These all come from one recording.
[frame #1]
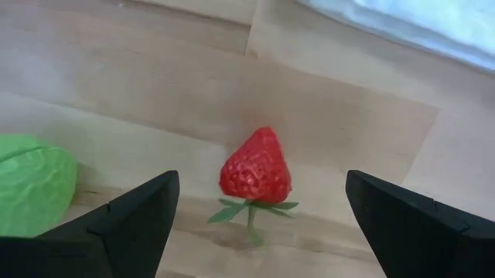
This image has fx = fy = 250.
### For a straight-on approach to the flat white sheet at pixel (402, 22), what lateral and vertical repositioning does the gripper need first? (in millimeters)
Right by 52 mm, up by 64 mm

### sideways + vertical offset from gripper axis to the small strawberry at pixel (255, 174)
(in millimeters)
Left by 7 mm, up by 7 mm

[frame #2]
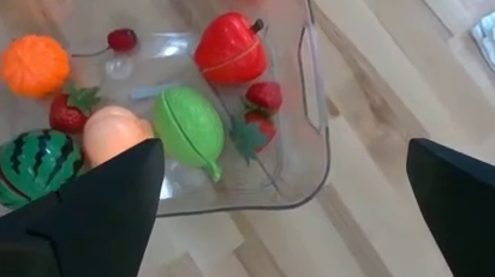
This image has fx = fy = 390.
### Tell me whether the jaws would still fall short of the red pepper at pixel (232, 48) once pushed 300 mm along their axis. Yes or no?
No

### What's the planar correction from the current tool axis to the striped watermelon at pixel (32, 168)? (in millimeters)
Left by 166 mm, down by 88 mm

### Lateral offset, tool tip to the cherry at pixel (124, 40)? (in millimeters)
Left by 129 mm

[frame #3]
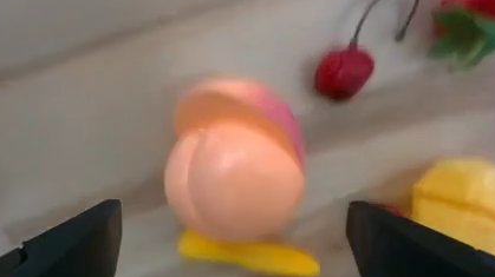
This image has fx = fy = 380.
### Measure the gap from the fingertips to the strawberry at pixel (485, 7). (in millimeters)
126 mm

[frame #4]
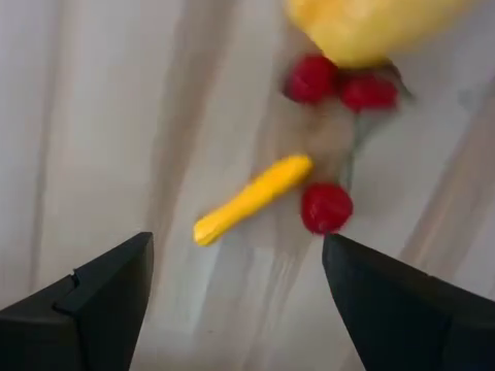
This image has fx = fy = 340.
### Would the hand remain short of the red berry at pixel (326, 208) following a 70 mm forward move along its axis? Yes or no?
No

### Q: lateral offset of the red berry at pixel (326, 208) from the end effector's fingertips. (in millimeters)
Right by 40 mm

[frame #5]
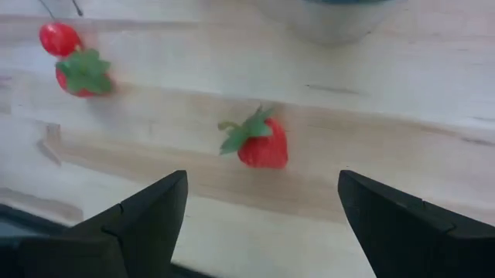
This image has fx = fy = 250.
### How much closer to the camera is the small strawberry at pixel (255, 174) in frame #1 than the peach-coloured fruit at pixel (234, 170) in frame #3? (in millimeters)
24 mm

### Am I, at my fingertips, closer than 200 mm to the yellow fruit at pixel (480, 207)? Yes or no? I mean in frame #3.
Yes

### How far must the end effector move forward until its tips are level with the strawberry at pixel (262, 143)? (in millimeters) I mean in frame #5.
36 mm

